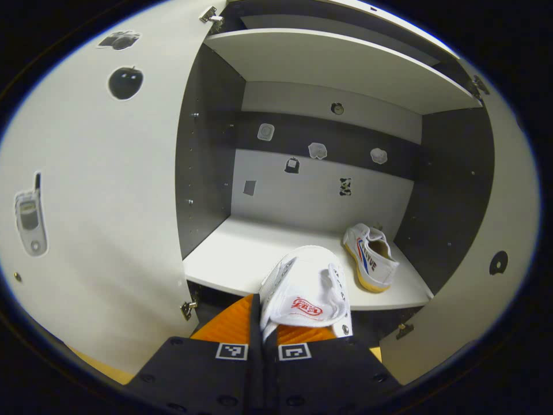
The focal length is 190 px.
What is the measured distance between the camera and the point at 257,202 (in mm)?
489

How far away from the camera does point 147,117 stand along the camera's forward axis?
0.412 feet

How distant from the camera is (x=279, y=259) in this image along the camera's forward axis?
0.337 meters

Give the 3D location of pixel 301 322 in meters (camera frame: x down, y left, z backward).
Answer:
(0.079, -0.017, -0.091)

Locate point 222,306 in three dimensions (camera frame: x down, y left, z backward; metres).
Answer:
(0.279, 0.129, -0.378)

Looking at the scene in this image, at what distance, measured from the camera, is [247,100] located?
38.9cm

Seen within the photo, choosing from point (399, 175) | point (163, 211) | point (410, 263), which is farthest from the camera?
point (399, 175)

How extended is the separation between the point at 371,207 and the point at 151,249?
0.493m

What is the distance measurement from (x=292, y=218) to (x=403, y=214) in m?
0.328

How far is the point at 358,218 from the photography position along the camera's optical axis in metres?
0.470

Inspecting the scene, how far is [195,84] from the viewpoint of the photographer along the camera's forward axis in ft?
0.613

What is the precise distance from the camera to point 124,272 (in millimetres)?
131

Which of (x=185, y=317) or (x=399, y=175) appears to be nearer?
(x=185, y=317)

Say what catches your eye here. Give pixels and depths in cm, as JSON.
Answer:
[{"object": "cabinet", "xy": [205, 155], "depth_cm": 29.6}, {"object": "white shelf", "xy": [239, 260], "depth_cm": 31.6}]

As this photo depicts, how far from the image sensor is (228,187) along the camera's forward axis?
452 millimetres

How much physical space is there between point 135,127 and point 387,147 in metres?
0.506

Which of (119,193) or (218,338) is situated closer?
(218,338)

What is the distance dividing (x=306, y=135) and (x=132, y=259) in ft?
1.431
